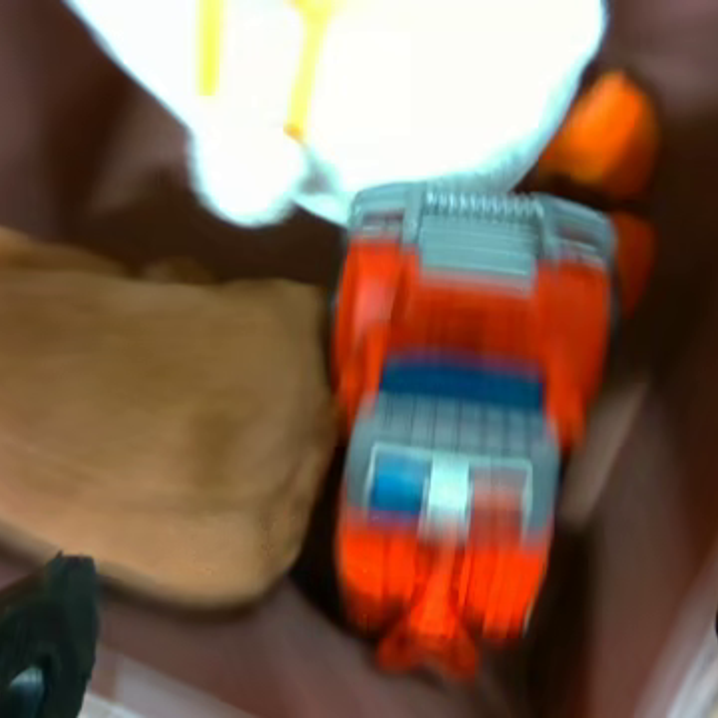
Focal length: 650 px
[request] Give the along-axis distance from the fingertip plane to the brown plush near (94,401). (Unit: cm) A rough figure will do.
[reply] 4 centimeters
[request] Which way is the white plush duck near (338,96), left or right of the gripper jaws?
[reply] Left
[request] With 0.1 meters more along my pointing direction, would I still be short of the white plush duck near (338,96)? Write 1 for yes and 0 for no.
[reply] 0
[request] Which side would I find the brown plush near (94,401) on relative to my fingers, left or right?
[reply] Left
